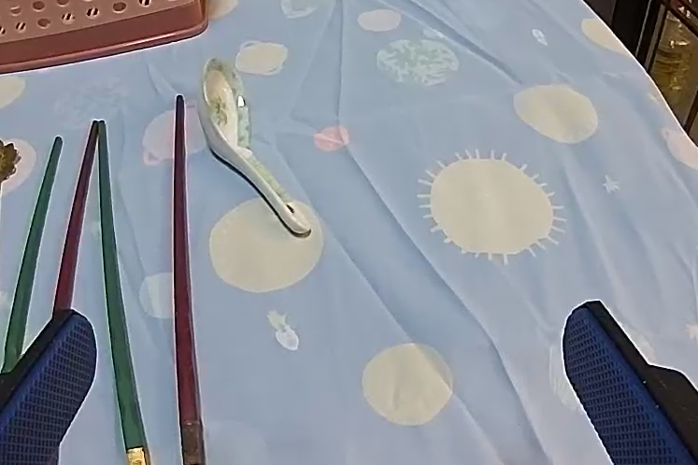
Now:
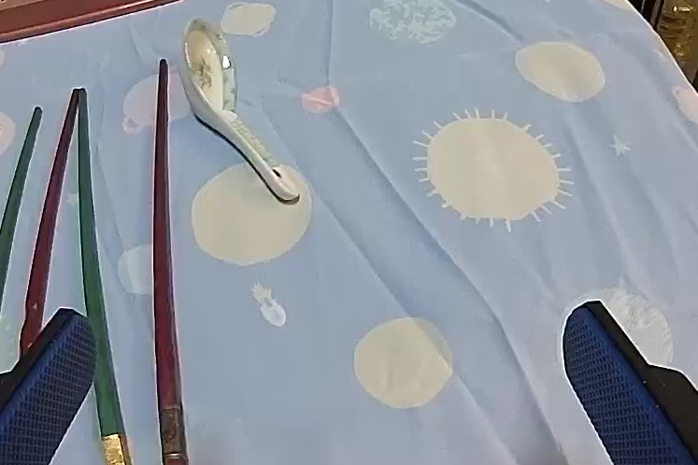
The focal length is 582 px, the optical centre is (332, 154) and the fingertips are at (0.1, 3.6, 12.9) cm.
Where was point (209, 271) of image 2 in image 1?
[227, 297]
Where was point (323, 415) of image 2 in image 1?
[335, 432]
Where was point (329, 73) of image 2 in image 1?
[339, 112]
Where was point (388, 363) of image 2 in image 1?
[394, 385]
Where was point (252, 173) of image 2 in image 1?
[266, 207]
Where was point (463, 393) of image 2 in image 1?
[463, 413]
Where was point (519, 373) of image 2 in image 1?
[514, 395]
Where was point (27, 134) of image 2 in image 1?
[48, 163]
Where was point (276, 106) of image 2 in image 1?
[289, 144]
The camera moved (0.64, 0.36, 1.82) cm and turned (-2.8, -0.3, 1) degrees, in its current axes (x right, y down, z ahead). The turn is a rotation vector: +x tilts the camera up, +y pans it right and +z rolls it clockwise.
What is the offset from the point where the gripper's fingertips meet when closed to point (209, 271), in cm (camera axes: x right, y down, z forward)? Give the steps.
Same point in image 1: (227, 297)
Lens distortion: small
Corrected for the turn = (227, 297) rotated by (2.8, 0.3, -1) degrees = (233, 269)
Disparity in x = 233 - 209 = 24 px
Pixels from centre = 233 - 332 = -99 px
Depth = (focal length * move right - pixels from centre * move ahead) / disparity = (582 * 0.64 - (-99) * 1.82) / 24 = (372.48 - (-180.18)) / 24 = 552.66 / 24 = 23.0 cm
Right of the camera: about -5.0 cm
Down from the camera: about 4.8 cm
Offset = (right, down, depth) - fingertips = (-5.0, 4.8, 23.0) - (0.1, 3.6, 12.9) = (-5.1, 1.2, 10.1) cm
Between the fingers? no
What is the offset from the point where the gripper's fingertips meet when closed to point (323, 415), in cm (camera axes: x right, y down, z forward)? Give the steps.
Same point in image 1: (335, 432)
Lens distortion: too large to triangulate
Estimated depth: about 17.9 cm
Right of the camera: about -0.3 cm
Down from the camera: about 8.7 cm
Offset = (right, down, depth) - fingertips = (-0.3, 8.7, 17.9) - (0.1, 3.6, 12.9) = (-0.4, 5.1, 5.0) cm
Between the fingers? no
